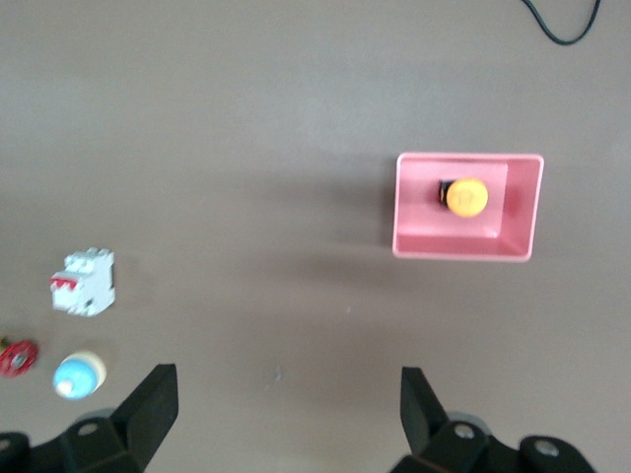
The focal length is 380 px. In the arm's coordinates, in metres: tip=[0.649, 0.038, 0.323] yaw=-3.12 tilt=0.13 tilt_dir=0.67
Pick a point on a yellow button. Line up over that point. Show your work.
Yellow button: at (467, 194)
Spot straight below the gripper: (334, 234)
Error right in the image ≈ 0.137 m
Error up in the image ≈ 0.057 m
Image right, in the arm's axes = (cos(yaw), sin(yaw)) = (cos(-3.12), sin(-3.12)) = (-1.000, -0.022)
Image up, in the arm's axes = (-sin(yaw), cos(yaw)) = (0.022, -1.000)
Move = error right · image right + error up · image up = 0.137 · (-1.000, -0.022) + 0.057 · (0.022, -1.000) = (-0.136, -0.060) m
New position = tip + move = (0.649, 0.038) + (-0.136, -0.060) = (0.513, -0.022) m
Distance to move = √((-0.136)² + (-0.060)²) = 0.149 m
Lined up before the move (within 0.02 m)? 0.149 ≥ 0.02, so no
